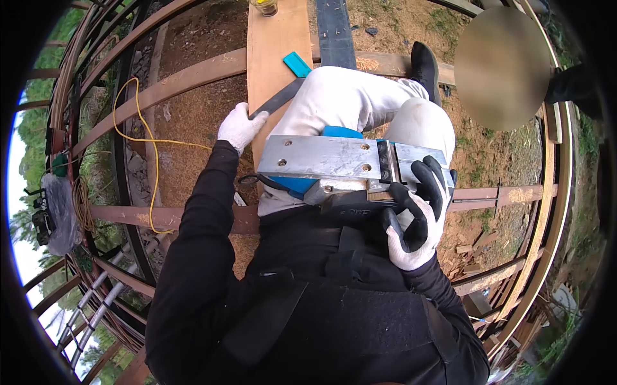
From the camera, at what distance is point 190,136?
5.043 feet

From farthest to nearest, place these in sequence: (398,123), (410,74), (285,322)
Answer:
1. (410,74)
2. (398,123)
3. (285,322)

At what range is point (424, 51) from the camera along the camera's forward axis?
1.413ft

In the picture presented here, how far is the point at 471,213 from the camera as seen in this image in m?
1.443

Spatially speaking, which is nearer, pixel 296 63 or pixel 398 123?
pixel 398 123

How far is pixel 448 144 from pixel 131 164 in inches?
110.30

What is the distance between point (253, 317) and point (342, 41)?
642mm

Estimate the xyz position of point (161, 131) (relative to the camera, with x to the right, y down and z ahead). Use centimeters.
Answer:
(-158.8, -61.4, 157.6)

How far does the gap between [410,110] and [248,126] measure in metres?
0.358

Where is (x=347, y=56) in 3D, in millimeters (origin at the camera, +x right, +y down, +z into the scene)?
(101, -376, 459)

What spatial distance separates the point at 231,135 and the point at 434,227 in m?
0.427

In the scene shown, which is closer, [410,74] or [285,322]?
[285,322]

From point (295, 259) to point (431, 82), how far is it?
65.1cm

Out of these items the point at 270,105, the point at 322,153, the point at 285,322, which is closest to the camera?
the point at 285,322

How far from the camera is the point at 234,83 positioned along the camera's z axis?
4.661 ft

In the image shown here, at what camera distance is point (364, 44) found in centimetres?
125.7

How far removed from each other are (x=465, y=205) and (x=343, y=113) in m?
0.660

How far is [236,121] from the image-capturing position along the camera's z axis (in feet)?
1.416

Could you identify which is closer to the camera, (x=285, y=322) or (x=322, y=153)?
(x=285, y=322)

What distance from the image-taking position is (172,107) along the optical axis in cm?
151.3

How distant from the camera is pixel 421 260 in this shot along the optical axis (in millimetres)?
223

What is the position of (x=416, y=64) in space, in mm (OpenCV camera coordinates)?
(344, -408, 478)

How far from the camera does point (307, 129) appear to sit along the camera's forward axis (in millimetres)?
333
